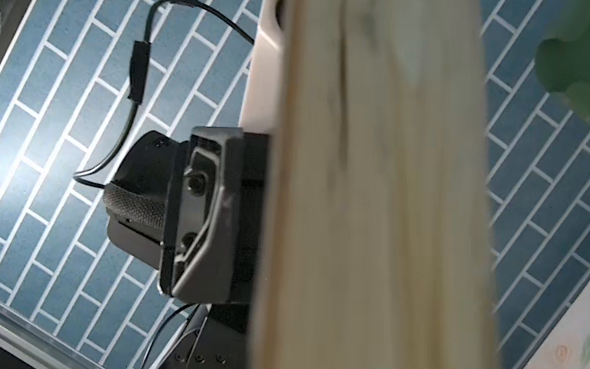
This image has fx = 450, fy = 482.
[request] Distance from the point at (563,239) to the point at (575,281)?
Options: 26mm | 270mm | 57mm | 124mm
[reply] 57mm
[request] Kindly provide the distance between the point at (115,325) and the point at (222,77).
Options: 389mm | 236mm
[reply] 389mm
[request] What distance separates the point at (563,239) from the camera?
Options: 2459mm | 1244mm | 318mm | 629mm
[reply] 629mm
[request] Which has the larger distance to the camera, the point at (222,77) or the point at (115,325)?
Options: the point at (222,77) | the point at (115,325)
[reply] the point at (115,325)
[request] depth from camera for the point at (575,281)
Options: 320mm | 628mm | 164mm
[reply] 628mm
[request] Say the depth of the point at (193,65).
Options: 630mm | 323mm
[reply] 630mm
